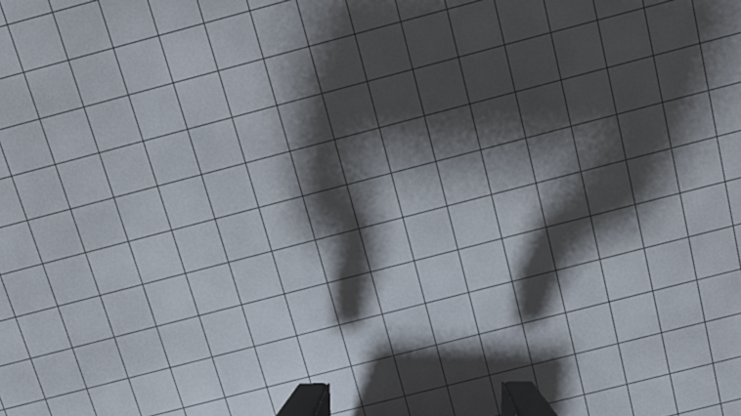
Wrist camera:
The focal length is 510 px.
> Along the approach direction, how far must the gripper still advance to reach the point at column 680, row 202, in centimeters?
3.0 centimeters
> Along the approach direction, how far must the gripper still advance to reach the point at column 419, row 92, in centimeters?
2.9 centimeters
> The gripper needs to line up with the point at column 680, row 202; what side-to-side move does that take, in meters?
Right by 0.096 meters
